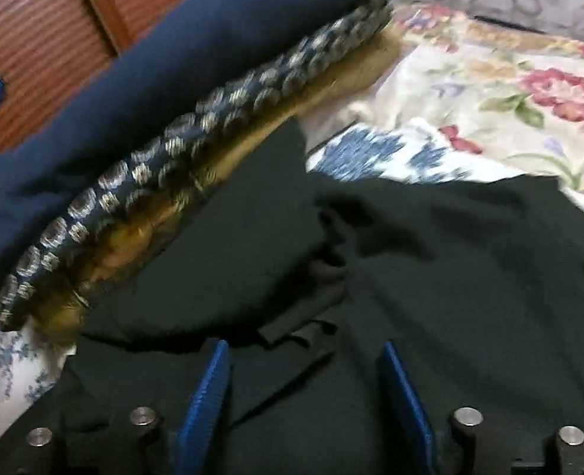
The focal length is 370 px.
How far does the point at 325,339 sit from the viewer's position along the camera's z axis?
0.486ft

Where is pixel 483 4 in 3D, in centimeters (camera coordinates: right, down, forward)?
(87.9, -110.9, 129.3)

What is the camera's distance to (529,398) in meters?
0.110

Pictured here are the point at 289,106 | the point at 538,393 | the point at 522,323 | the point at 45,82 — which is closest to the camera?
the point at 538,393

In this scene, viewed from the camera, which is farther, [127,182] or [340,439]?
[127,182]

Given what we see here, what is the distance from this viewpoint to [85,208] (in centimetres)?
16.3

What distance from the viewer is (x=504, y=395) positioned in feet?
0.380

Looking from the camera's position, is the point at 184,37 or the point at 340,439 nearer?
the point at 340,439

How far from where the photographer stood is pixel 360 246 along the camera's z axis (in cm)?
17.4

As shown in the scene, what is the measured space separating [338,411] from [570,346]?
0.337ft

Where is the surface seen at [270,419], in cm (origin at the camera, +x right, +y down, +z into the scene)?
(-0.9, 7.1, 13.1)

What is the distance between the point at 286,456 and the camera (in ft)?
0.391

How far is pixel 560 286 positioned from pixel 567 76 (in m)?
0.865

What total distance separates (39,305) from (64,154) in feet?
0.271

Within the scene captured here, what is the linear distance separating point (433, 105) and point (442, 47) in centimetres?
33.3

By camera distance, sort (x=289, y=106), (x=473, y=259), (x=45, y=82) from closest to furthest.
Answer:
(x=473, y=259), (x=289, y=106), (x=45, y=82)

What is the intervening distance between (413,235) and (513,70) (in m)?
0.850

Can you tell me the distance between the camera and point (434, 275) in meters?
0.158

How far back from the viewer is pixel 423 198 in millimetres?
175

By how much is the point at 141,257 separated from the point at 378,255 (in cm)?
12.5

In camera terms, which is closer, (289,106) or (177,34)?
(177,34)

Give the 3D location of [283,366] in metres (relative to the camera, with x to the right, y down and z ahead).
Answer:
(-0.004, 0.051, 0.140)

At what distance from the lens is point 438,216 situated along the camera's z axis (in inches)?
6.63
